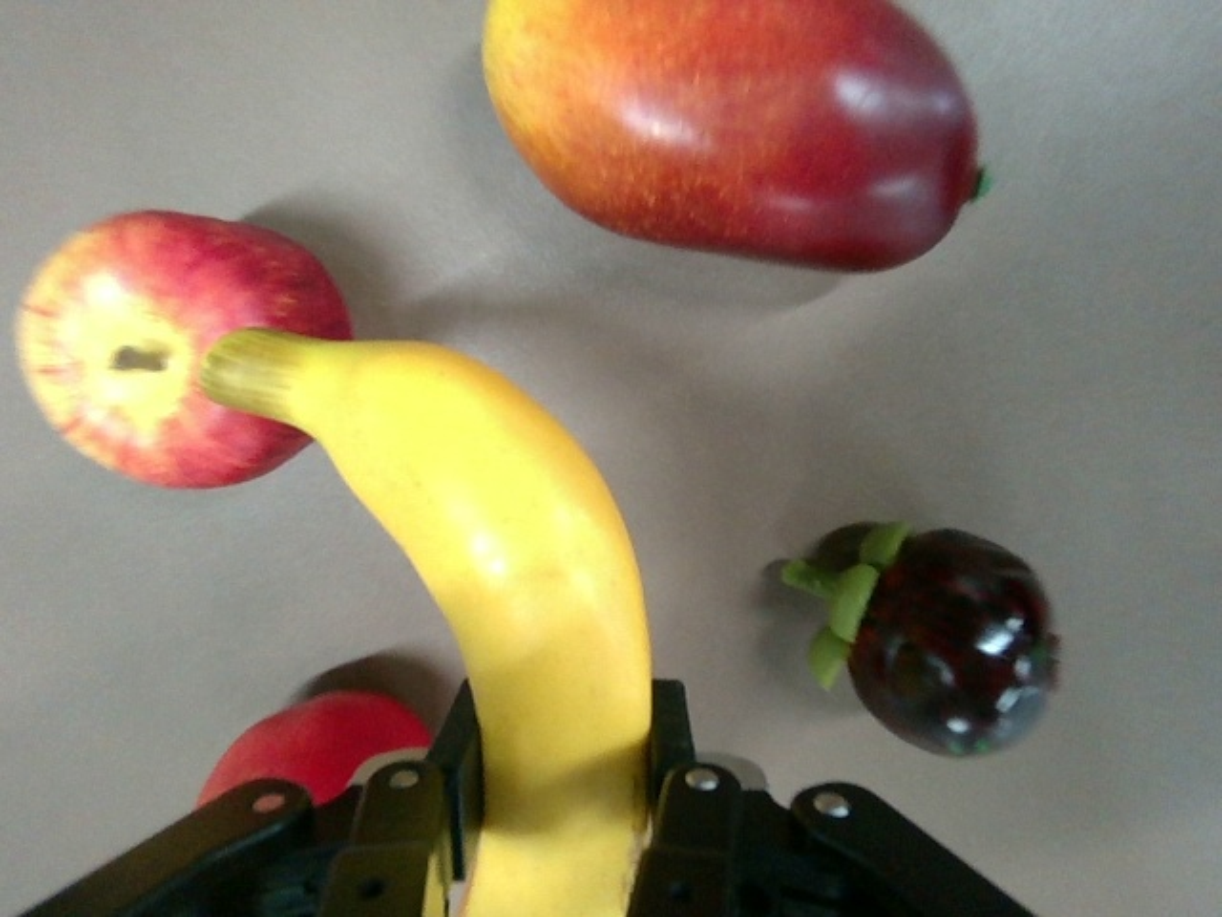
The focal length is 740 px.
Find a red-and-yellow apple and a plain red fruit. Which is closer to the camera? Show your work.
Red-and-yellow apple: at (165, 344), depth: about 17.0 cm
Plain red fruit: at (316, 744), depth: about 21.6 cm
Compare the depths: 17.0 < 21.6
Closer: red-and-yellow apple
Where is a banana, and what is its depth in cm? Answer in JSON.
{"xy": [514, 556], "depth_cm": 12.9}
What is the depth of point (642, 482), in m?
0.235
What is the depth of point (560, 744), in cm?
13.3
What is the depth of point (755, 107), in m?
0.153
